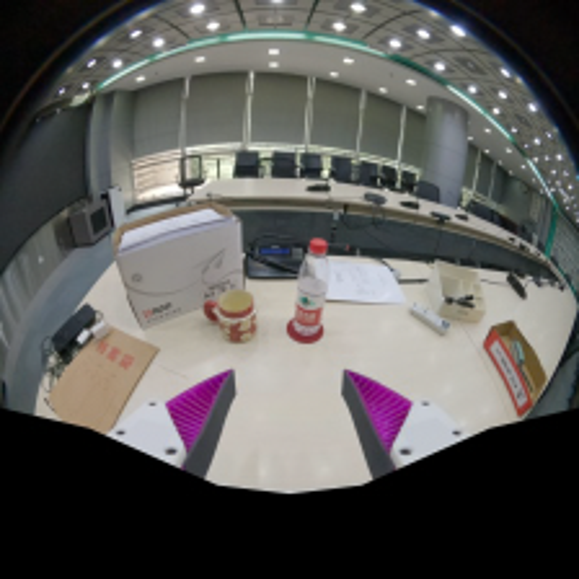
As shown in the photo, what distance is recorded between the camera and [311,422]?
354 millimetres

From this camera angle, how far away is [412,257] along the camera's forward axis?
235.9 centimetres

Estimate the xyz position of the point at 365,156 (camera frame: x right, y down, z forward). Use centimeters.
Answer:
(188.7, -332.8, 476.7)

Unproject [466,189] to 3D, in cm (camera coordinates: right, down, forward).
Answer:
(597.4, -334.2, 527.2)

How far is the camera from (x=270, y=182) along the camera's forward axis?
2166 millimetres

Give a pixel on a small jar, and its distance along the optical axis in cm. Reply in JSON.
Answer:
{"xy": [236, 314], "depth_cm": 45.0}

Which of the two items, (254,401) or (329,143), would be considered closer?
(254,401)

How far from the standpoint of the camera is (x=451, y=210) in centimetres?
229.7

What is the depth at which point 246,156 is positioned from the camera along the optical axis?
393.1 cm

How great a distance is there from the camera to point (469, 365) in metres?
0.443

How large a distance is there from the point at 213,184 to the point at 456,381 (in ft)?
7.887

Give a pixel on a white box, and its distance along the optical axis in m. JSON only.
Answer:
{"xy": [179, 262], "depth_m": 0.469}

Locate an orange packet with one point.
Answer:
(515, 365)

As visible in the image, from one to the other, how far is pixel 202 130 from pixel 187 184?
1384 mm

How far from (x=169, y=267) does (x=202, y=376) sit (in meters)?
0.250

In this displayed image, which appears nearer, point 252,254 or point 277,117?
point 252,254

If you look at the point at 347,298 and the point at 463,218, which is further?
the point at 463,218

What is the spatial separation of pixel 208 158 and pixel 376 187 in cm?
390.8

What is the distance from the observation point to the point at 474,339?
20.49 inches

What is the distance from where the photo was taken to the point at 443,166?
3090 mm
